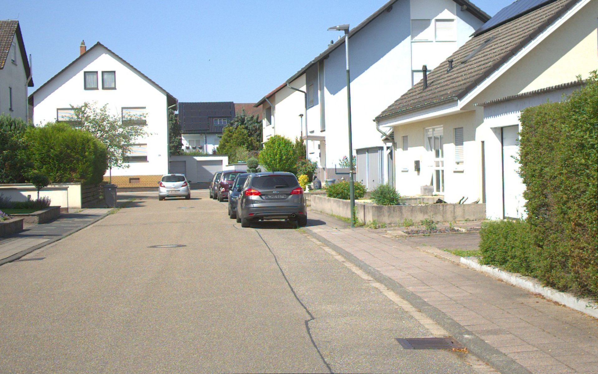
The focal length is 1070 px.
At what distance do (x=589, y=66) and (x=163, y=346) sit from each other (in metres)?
22.9

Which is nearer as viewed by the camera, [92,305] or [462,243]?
[92,305]

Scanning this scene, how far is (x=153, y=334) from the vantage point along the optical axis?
9920 mm

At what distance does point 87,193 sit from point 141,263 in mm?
30546

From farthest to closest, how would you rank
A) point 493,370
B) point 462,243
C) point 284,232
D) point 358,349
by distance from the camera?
point 284,232
point 462,243
point 358,349
point 493,370

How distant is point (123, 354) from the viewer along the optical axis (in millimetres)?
9011

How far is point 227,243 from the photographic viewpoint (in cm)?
2201

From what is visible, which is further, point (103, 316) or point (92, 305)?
point (92, 305)

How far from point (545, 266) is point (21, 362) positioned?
19.3 ft

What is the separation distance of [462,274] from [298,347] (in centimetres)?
595

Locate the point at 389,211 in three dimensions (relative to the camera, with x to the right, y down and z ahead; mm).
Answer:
(2293, 705, 26498)

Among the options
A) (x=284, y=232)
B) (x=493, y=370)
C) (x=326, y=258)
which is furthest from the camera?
(x=284, y=232)

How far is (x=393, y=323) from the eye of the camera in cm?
1066

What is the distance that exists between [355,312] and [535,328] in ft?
7.28

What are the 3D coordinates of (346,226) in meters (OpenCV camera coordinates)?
(1.25, 1.08, 27.13)

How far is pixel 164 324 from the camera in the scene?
10.6m

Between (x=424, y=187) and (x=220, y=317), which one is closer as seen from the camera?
(x=220, y=317)

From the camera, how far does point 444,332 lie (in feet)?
32.8

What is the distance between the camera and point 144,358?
28.9ft

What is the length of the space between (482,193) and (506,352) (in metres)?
21.4

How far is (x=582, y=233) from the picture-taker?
10.2 meters

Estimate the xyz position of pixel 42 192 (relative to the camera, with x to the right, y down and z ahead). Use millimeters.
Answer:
(-9858, 370, 41373)

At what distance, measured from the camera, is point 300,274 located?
1550 cm
